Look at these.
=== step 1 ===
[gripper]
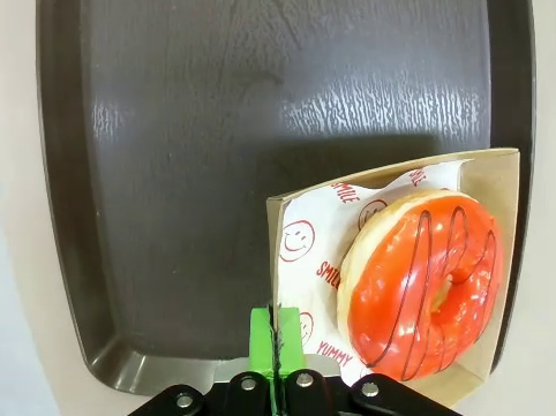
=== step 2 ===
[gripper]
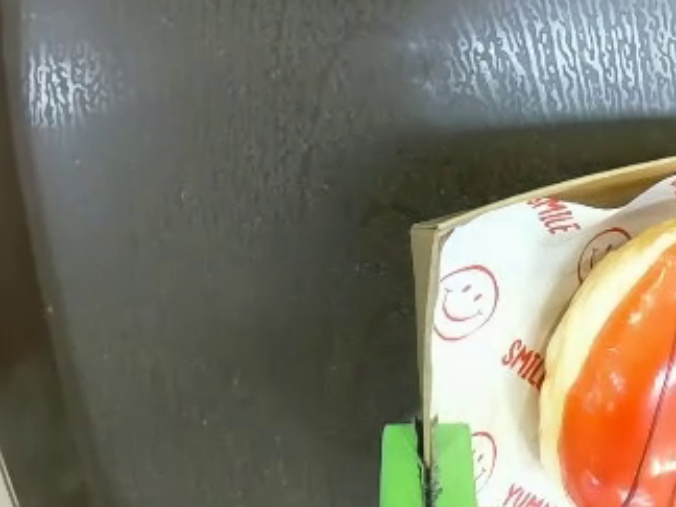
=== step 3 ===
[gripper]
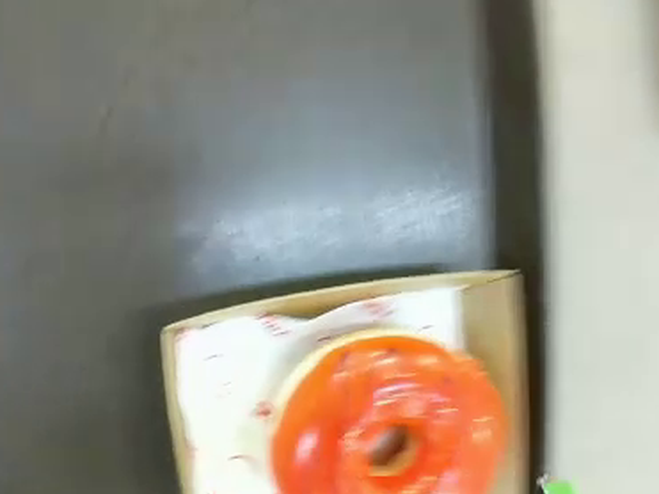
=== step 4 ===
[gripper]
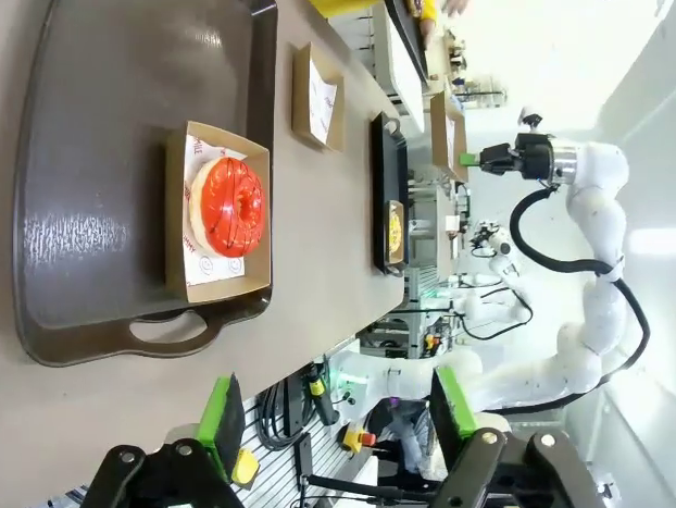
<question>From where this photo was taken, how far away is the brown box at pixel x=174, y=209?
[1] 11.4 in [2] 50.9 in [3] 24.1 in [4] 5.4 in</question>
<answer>1</answer>
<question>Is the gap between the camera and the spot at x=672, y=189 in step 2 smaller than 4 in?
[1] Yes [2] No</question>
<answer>2</answer>
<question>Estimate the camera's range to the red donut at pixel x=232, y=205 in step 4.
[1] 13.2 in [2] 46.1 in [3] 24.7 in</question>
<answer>1</answer>
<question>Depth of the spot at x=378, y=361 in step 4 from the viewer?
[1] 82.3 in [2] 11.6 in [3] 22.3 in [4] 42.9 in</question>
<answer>4</answer>
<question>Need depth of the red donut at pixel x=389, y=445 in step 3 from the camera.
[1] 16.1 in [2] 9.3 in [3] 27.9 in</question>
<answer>2</answer>
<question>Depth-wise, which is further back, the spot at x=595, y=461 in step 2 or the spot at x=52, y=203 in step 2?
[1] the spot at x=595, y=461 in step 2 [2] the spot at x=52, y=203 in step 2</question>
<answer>2</answer>
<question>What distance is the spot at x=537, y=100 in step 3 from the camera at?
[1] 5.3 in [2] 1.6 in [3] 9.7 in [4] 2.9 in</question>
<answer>3</answer>
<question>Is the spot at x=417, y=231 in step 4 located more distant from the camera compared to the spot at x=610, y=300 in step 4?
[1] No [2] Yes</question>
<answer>2</answer>
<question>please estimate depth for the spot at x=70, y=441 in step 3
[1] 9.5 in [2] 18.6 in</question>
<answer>1</answer>
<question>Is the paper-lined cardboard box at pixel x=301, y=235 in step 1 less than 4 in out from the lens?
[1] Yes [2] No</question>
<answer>2</answer>
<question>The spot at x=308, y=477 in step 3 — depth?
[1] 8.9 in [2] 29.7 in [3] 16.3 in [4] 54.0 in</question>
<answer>1</answer>
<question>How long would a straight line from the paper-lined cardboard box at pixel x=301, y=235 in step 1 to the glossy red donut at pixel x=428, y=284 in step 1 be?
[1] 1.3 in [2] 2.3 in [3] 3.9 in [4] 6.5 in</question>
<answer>2</answer>
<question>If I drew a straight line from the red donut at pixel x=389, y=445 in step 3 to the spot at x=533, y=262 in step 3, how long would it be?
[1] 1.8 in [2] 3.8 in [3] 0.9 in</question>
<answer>2</answer>
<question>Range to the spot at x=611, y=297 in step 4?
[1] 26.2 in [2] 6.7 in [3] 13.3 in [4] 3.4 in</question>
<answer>1</answer>
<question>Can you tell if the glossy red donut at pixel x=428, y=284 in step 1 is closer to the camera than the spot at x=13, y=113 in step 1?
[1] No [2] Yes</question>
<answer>2</answer>
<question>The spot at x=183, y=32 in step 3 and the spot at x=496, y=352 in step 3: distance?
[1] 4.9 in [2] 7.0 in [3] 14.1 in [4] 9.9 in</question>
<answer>2</answer>
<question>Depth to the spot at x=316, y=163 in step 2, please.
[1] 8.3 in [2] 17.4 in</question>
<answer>1</answer>
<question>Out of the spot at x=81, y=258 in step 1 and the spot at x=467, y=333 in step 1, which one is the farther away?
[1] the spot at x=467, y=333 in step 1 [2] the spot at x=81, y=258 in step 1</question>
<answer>2</answer>
